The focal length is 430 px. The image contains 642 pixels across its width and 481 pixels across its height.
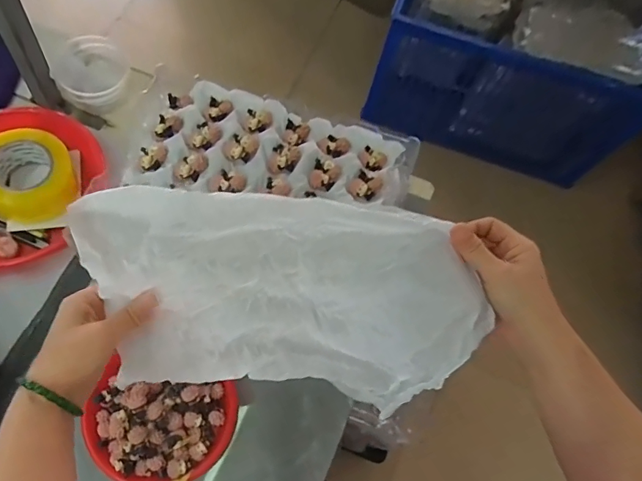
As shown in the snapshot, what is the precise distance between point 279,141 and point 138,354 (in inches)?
11.95

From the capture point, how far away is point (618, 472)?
340 millimetres

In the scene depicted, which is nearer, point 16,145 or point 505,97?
point 16,145

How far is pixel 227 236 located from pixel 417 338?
19.5 centimetres

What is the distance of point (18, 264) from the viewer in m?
0.555

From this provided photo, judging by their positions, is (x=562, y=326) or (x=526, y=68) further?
(x=526, y=68)

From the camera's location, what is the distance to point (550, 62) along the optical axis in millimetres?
1432

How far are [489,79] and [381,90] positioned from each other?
367 mm

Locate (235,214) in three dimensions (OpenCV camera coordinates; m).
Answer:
(-0.069, -0.019, 0.340)

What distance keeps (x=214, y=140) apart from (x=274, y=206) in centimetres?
21.7

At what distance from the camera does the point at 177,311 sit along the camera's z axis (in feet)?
1.115

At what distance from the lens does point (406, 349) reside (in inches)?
15.97

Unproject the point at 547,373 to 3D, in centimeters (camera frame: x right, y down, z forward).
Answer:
(18.2, 11.1, 36.9)

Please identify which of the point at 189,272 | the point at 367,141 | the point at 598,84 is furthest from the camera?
the point at 598,84

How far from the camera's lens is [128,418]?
456 mm

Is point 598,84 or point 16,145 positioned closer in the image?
point 16,145

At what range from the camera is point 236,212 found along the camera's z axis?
0.341 m

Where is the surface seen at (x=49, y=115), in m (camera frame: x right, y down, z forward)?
(-0.408, -0.187, 0.626)

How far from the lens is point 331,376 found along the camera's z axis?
405 mm

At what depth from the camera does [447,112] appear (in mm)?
1703

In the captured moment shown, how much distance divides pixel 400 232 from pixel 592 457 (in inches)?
9.07

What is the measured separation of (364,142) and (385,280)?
22.5 cm

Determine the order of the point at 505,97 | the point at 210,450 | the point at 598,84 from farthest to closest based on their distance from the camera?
1. the point at 505,97
2. the point at 598,84
3. the point at 210,450
